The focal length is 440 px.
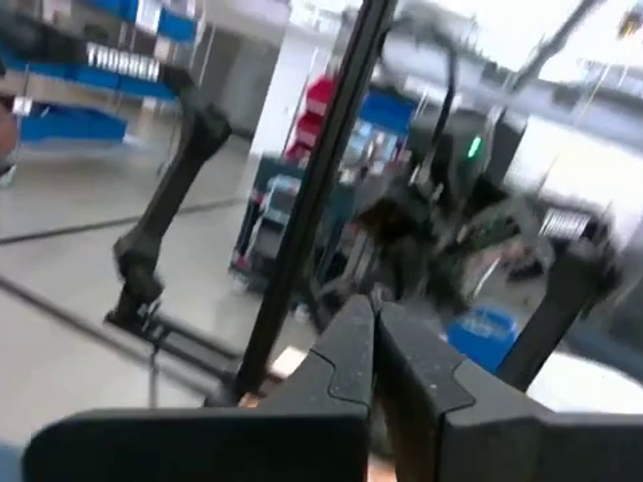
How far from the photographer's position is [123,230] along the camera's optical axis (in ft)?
9.946

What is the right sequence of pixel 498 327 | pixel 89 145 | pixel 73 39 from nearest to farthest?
pixel 73 39 < pixel 498 327 < pixel 89 145

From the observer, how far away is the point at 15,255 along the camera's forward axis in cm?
228.7

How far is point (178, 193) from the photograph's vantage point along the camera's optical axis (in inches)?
27.56

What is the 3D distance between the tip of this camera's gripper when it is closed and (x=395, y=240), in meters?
0.234

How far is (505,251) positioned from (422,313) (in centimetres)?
7.2

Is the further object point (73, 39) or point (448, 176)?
point (73, 39)

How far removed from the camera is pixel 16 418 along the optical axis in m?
1.393

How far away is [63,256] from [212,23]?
3.183 m

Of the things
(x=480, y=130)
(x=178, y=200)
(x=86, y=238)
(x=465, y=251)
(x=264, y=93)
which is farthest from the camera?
(x=264, y=93)

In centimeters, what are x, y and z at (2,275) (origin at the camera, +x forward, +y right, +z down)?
(208.5, -151.9, 16.3)

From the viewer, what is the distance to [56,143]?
137.04 inches

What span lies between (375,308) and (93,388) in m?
1.805

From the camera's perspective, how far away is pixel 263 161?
2.529 meters

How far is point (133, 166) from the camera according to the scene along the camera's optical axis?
454.3 centimetres

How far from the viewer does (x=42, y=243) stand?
2.503 metres

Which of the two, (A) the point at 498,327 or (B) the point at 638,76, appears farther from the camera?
(B) the point at 638,76

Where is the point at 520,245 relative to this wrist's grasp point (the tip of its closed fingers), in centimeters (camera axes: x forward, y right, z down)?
(17.8, 12.0, -1.6)

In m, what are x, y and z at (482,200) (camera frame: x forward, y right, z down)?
(0.392, 0.147, -0.037)

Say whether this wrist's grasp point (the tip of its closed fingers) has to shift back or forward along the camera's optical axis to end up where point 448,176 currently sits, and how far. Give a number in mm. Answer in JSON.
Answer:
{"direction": "forward", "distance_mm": 251}

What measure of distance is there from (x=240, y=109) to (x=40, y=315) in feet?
11.041

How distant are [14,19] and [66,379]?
1451mm

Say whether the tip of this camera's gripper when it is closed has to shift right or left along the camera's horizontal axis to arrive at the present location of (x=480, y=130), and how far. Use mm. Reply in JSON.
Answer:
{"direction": "right", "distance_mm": 116}

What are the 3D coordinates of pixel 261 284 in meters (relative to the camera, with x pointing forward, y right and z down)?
(2.795, -0.380, 0.279)

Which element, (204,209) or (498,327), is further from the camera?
(204,209)

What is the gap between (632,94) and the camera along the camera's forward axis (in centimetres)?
397.6

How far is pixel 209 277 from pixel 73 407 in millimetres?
1325
